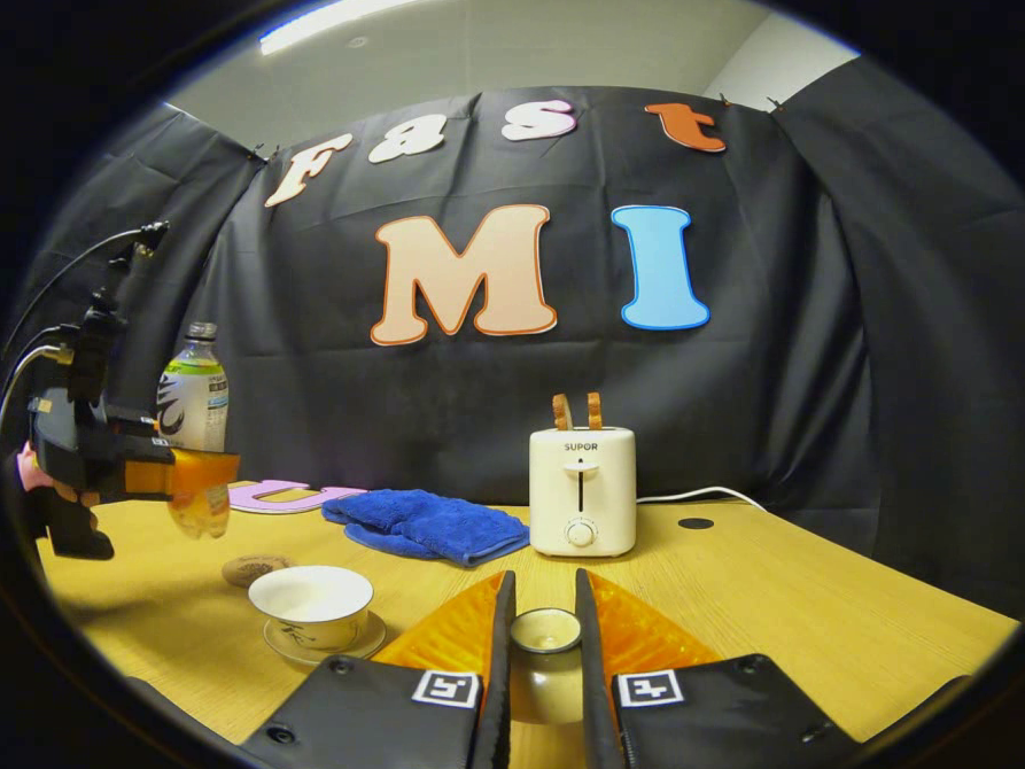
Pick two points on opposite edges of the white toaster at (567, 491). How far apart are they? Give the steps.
Physical size ≈ 12.8 cm
Edge pixels: (530, 491), (635, 491)
Size in pixels = 635 - 530 = 105 px
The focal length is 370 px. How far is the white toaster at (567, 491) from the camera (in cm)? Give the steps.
Depth = focal length × physical size / size in pixels = 370 × 12.8 / 105 = 45.1 cm
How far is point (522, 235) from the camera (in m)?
0.689
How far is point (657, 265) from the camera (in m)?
0.674
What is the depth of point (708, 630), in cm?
23.5
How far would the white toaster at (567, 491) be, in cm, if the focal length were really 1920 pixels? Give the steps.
Depth = focal length × physical size / size in pixels = 1920 × 12.8 / 105 = 234.1 cm
